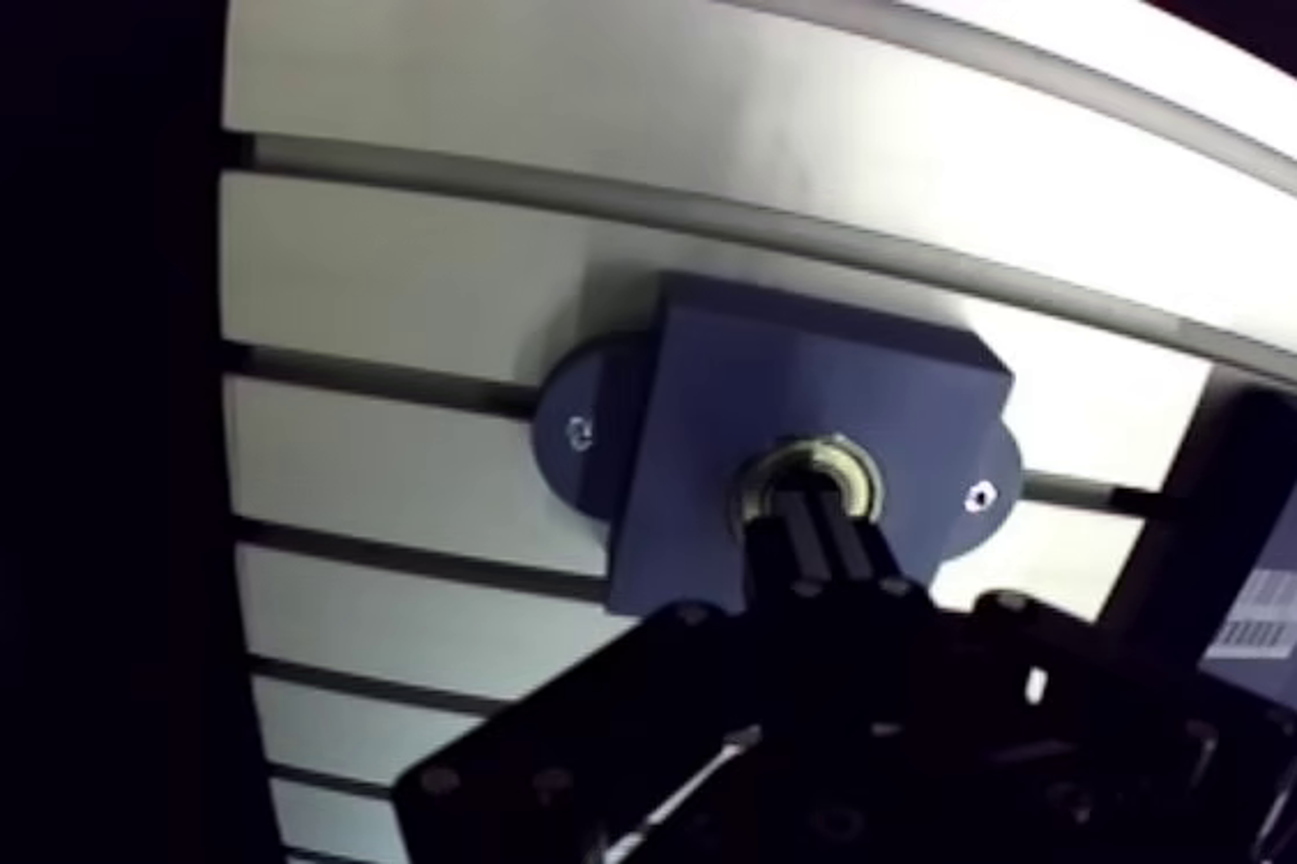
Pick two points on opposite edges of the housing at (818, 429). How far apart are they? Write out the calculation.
Physical size: about 10.3 cm
Edges: (534, 457), (1002, 411)
Size in pixels = sqrt((1002 - 534)^2 + (457 - 411)^2) = 470 px
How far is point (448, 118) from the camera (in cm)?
17.1
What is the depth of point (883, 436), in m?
0.180
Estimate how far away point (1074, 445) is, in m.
0.212
